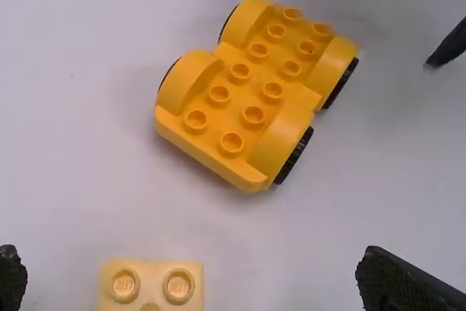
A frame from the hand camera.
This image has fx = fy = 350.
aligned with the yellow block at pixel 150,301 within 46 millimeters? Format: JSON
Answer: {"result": true}
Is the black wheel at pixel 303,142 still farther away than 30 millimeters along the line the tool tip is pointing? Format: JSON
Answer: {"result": true}
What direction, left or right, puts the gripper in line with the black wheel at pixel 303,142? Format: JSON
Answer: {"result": "right"}
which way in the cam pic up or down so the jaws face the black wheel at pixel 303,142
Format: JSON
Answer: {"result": "up"}
